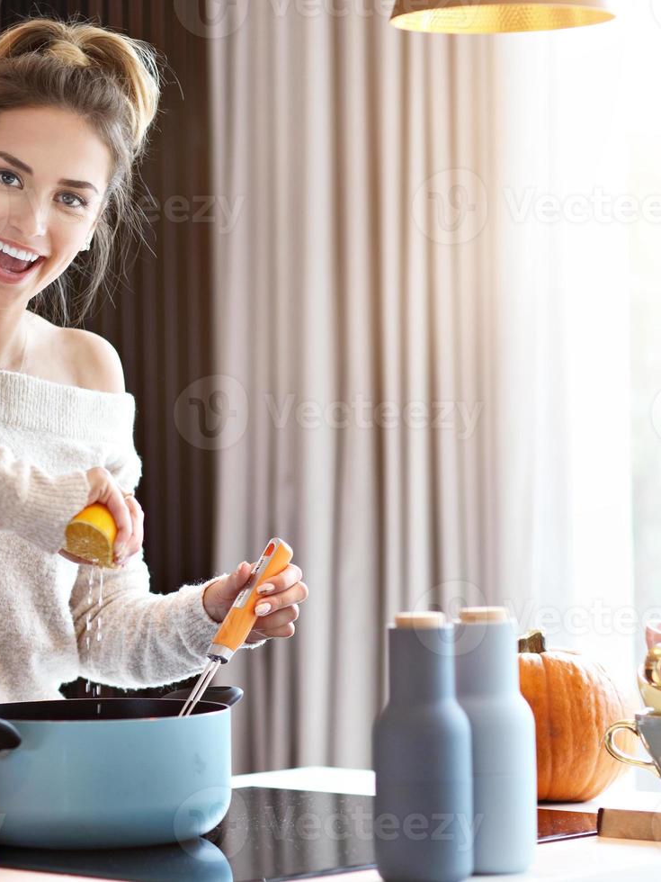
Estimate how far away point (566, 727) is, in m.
3.058
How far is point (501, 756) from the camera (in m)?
2.610
